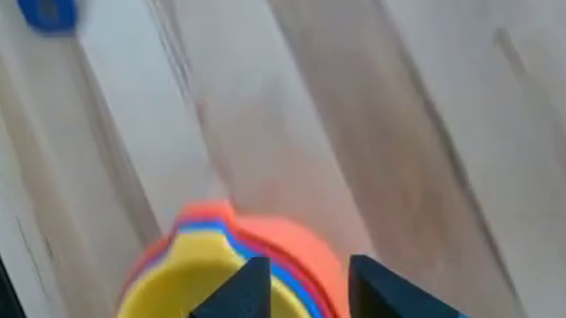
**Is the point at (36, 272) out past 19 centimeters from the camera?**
Yes.

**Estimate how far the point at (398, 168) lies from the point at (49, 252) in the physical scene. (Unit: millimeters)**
177 millimeters.

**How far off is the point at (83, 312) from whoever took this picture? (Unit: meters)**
0.230 meters.

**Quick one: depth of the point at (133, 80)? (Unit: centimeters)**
21.7 centimeters.

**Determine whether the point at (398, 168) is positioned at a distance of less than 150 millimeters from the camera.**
No.

